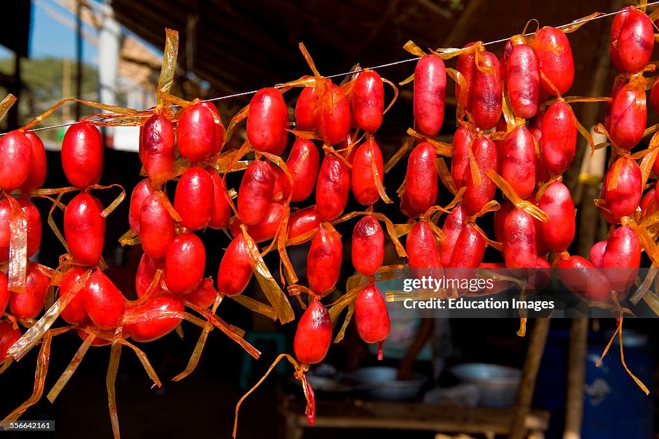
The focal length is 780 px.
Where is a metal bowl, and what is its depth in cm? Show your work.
Position in the image: (385, 384)
Edge pixels: (349, 376), (420, 389)
Span in the image = √((420 - 349)² + (389 - 376)²) = 72 px
Physical span ≈ 34.0 cm
Depth = focal length · physical span / span in the image = 780 · 34.0 / 72 = 368.3 cm
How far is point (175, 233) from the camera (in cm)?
196.5
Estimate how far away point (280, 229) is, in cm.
192.3
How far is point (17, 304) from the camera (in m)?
2.01
